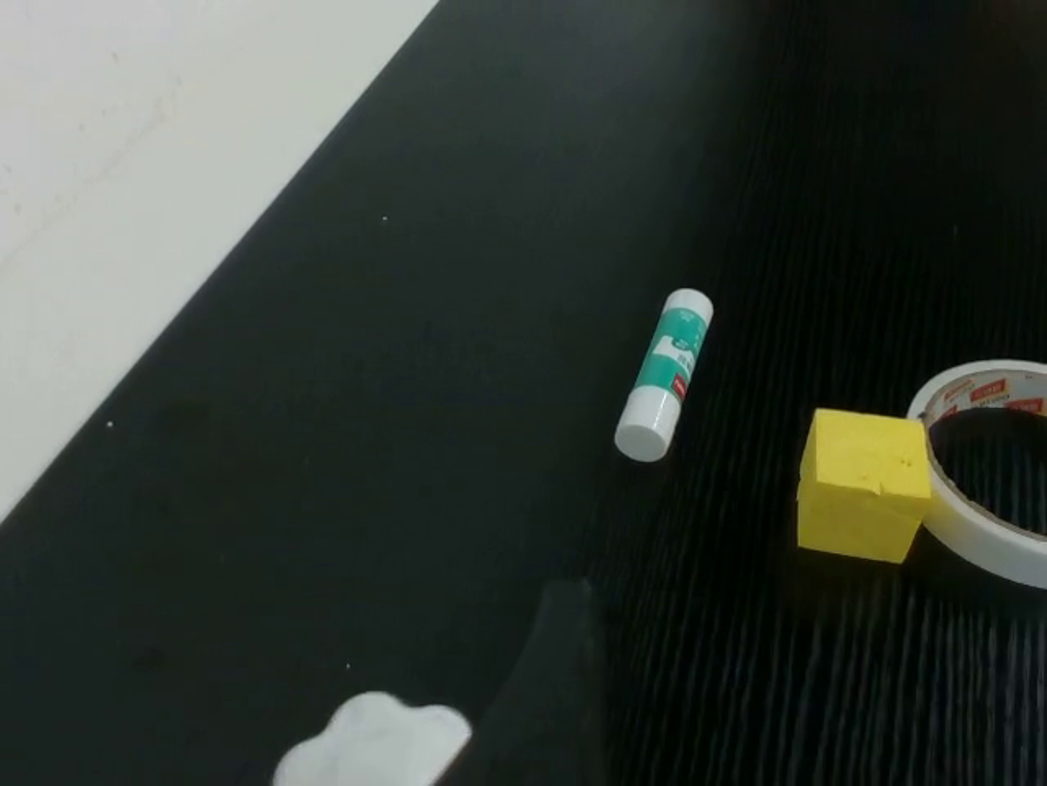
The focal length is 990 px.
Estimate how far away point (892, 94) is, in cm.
57.1
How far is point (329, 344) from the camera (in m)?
0.43
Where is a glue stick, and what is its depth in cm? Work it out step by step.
Pixel: (645, 429)
Endpoints: (642, 367), (688, 383)
Span in pixels = √((688 − 642)² + (383 − 367)²) = 49 px
Real span ≈ 1.9 cm
Depth = focal length × real span ÷ span in pixels = 990 × 1.9 ÷ 49 = 38.4 cm
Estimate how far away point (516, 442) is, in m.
0.38
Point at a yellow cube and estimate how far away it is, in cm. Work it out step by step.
Pixel: (862, 498)
Endpoints: (856, 556), (874, 416)
Span in pixels = √((874 − 856)² + (556 − 416)²) = 141 px
Real span ≈ 4.8 cm
Depth = focal length × real span ÷ span in pixels = 990 × 4.8 ÷ 141 = 33.7 cm
